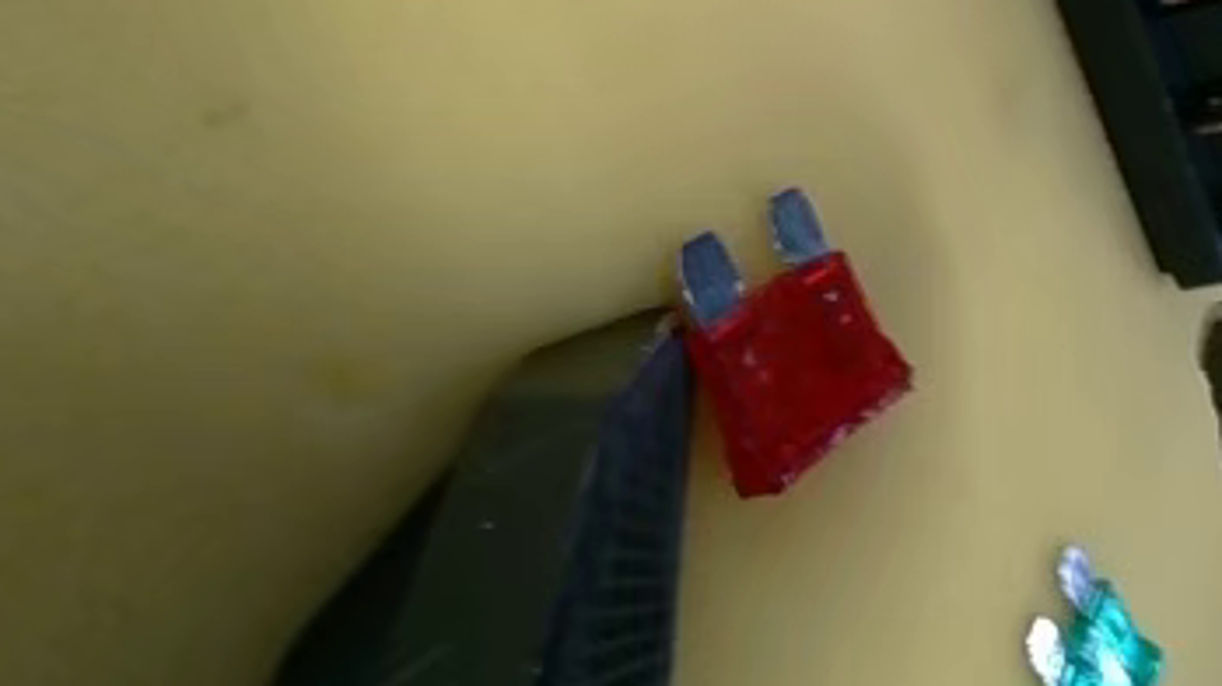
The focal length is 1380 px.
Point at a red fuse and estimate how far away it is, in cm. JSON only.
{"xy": [800, 372], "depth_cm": 10.3}
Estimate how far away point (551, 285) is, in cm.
9.1
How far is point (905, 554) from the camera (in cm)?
11.8
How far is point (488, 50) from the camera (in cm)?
8.9
